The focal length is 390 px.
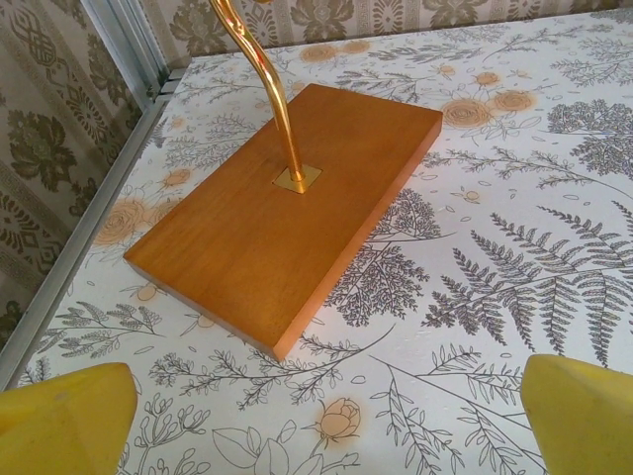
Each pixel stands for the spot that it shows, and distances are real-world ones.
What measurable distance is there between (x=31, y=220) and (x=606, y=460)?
1.274 feet

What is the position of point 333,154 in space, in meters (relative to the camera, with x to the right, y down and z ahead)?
(0.010, -0.058, 0.271)

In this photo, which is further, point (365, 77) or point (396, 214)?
point (365, 77)

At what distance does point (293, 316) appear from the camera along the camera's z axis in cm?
19.4

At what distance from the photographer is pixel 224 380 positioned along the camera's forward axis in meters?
0.20

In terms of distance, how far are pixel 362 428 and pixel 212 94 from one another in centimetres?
34.0

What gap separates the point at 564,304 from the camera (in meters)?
0.20

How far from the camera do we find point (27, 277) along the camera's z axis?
0.31m

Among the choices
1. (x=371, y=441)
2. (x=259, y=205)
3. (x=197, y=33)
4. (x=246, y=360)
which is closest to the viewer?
(x=371, y=441)

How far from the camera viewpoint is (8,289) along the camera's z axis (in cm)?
29.6

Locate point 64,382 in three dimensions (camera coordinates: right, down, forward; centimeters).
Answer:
(-5.3, 3.0, 7.9)

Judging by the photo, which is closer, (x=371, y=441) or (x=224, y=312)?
(x=371, y=441)

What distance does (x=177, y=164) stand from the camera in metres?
0.32

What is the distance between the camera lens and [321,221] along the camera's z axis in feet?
0.76

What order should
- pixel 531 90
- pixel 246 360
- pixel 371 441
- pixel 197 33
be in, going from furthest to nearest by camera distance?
pixel 197 33 → pixel 531 90 → pixel 246 360 → pixel 371 441

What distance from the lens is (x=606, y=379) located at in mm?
73

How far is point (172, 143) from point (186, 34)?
0.625 feet

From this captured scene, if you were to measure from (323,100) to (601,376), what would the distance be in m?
0.28

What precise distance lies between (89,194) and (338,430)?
0.34 metres

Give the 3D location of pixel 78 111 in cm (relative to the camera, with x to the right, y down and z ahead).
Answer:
(-23.9, -12.5, 37.7)

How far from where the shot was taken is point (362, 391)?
0.18 m

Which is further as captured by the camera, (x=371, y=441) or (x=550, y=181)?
(x=550, y=181)

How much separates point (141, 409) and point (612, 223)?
280mm
